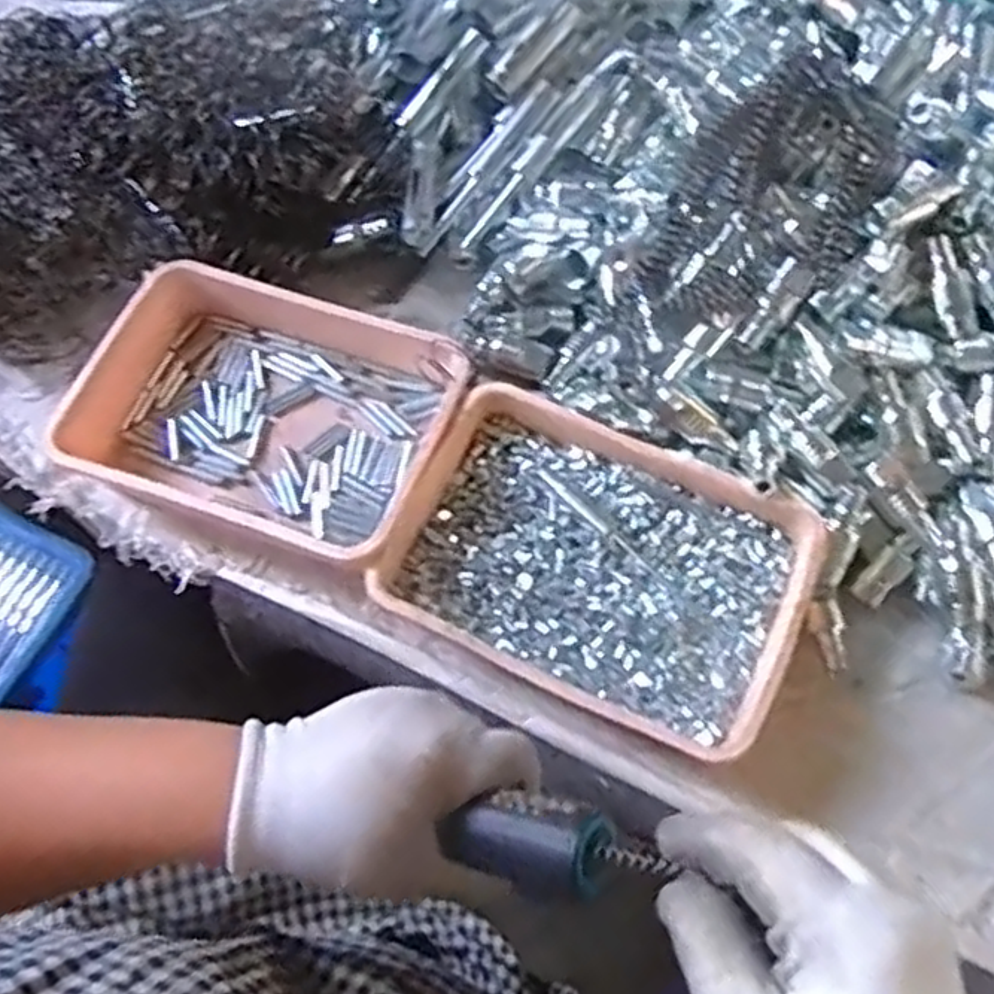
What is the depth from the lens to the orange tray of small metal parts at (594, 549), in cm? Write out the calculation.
Opposite edges: (415, 486), (793, 650)
Real span parallel to the image plane ≈ 21.0 cm
Apparent span = √((793 - 415)² + (650 - 486)²) = 412 px
Focal length ≈ 950 px
Depth = focal length × real span / apparent span = 950 × 21.0 / 412 = 48.4 cm
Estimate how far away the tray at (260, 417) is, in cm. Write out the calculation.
Opposite edges: (90, 355), (425, 463)
Real span parallel to the image plane ≈ 19.6 cm
Apparent span = √((425 - 90)² + (463 - 355)²) = 352 px
Depth = focal length × real span / apparent span = 950 × 19.6 / 352 = 52.9 cm
